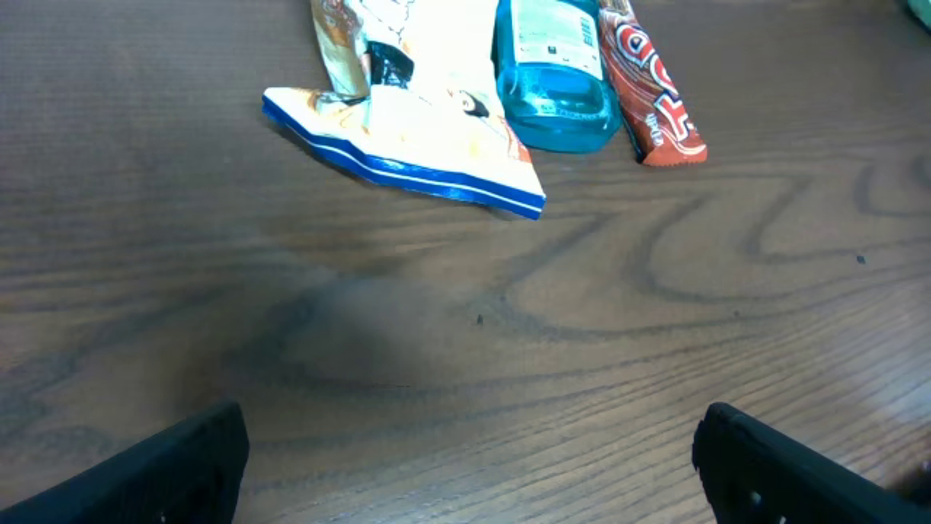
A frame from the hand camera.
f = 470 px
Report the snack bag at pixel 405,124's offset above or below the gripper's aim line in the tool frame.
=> Shift 3.3 centimeters up.
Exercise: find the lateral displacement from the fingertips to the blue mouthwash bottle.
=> Roughly 5.1 centimeters right.
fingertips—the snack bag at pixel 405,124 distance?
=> Distance is 16.1 centimeters.
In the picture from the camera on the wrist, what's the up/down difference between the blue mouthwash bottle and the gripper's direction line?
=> About 4.0 centimeters up.
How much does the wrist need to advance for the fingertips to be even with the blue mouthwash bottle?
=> Around 21.5 centimeters forward.
